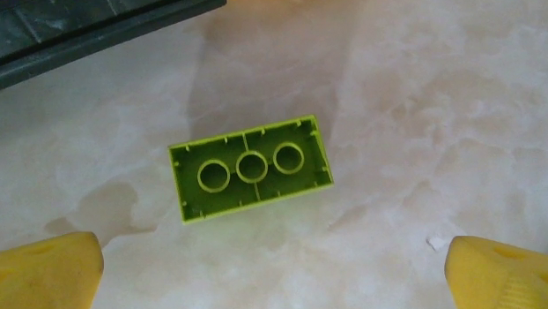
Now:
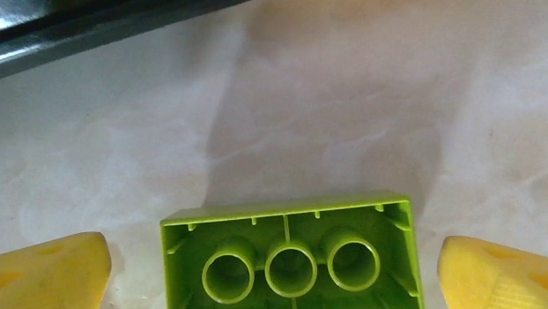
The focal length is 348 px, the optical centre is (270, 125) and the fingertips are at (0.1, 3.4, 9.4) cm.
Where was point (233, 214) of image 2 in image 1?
[213, 137]
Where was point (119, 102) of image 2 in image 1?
[122, 89]
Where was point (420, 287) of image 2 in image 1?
[328, 164]
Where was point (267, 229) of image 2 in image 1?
[234, 147]
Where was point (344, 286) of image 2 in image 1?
[284, 171]
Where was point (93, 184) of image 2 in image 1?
[109, 145]
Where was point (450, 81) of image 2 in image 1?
[336, 55]
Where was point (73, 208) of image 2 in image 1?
[95, 163]
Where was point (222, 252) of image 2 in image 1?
[209, 161]
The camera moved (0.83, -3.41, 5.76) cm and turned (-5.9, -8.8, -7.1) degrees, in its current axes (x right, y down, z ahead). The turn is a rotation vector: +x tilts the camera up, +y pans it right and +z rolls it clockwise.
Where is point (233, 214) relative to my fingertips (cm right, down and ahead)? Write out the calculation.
Same point in image 1: (213, 137)
Lens distortion: small
Corrected for the turn = (213, 137) rotated by (5.9, 8.8, 7.1) degrees = (268, 97)
Parallax in y = 97 − 214 = -117 px
Pixels from centre = 97 − 125 = -28 px
Depth = (focal length × move down − pixels from centre × move ahead) ÷ parallax = (348 × (-3.41) − (-28) × 5.76) ÷ (-117) = (-1186.68 − (-161.28)) ÷ (-117) = -1025.4 ÷ (-117) = 8.8 cm
Right of the camera = (x − centre x) × depth ÷ focal length = (233 − 270) × 8.8 ÷ 348 = -0.9 cm
Down from the camera = (y − centre y) × depth ÷ focal length = (214 − 125) × 8.8 ÷ 348 = 2.3 cm
From the fingertips = (right, down, depth) − fingertips = (-0.9, 2.3, 8.8) − (0.1, 3.4, 9.4) = (-1.0, -1.1, -0.6) cm
Between the fingers? maybe
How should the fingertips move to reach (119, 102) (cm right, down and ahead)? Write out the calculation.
Same point in image 1: (122, 89)
Lens distortion: small
Corrected for the turn = (122, 89) rotated by (5.9, 8.8, 7.1) degrees = (187, 41)
Parallax in x = 187 − 119 = 68 px
Pixels from centre = 187 − 270 = -83 px
Depth = (focal length × move right − pixels from centre × move ahead) ÷ parallax = (348 × 0.83 − (-83) × 5.76) ÷ 68 = (288.84 − (-478.08)) ÷ 68 = 766.92 ÷ 68 = 11.3 cm
Right of the camera = (x − centre x) × depth ÷ focal length = (119 − 270) × 11.3 ÷ 348 = -4.9 cm
Down from the camera = (y − centre y) × depth ÷ focal length = (102 − 125) × 11.3 ÷ 348 = -0.7 cm
From the fingertips = (right, down, depth) − fingertips = (-4.9, -0.7, 11.3) − (0.1, 3.4, 9.4) = (-5.0, -4.1, 1.9) cm
Between the fingers? no
